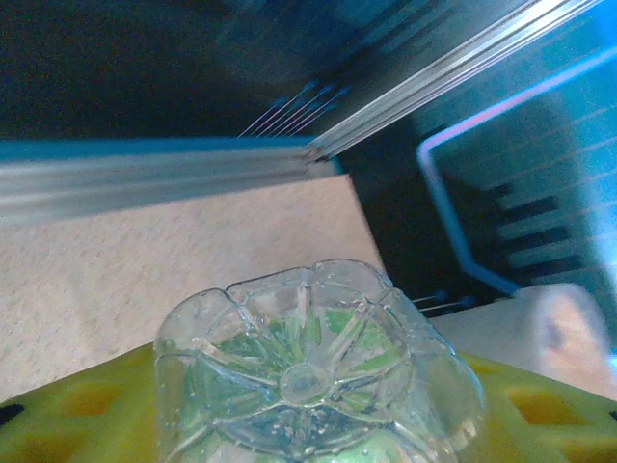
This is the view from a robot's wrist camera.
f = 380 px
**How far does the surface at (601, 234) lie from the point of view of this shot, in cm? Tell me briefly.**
Measured from the camera, the surface at (601, 234) is 48.0 centimetres away.

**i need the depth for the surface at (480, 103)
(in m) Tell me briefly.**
Measured from the camera, the surface at (480, 103) is 0.533 metres away.

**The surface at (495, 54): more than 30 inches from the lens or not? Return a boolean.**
false

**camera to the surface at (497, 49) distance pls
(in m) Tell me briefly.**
The camera is separated from the surface at (497, 49) by 0.491 metres.

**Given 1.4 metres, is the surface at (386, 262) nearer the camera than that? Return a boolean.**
true

